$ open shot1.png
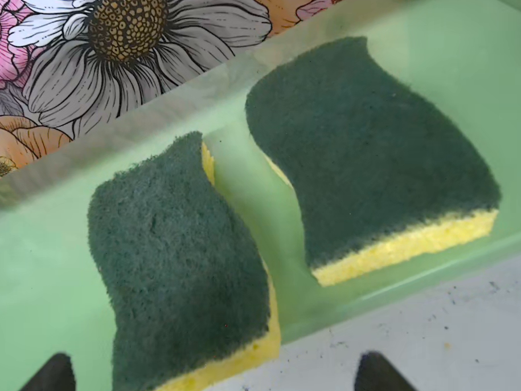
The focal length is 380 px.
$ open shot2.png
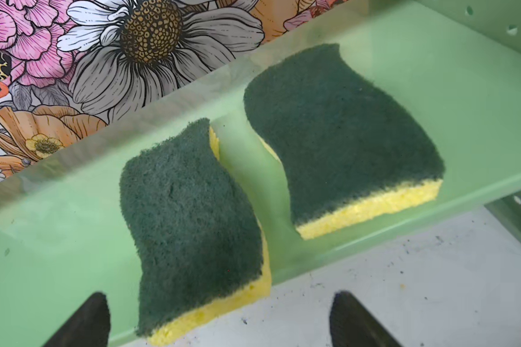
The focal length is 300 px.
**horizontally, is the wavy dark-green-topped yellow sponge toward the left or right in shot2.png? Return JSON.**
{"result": "right"}

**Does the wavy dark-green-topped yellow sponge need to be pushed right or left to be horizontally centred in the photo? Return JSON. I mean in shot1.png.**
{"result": "left"}

